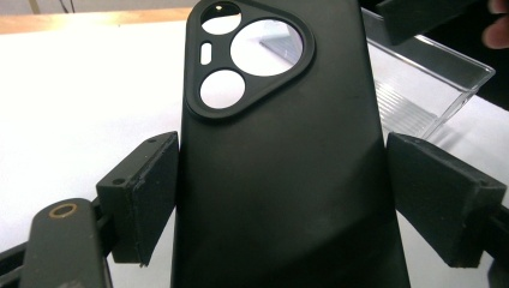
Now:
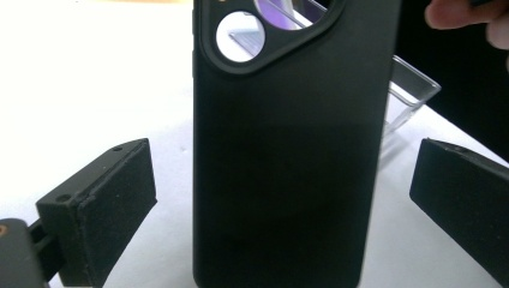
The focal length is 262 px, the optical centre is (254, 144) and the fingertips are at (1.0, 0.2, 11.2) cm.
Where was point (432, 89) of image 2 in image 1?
[485, 73]
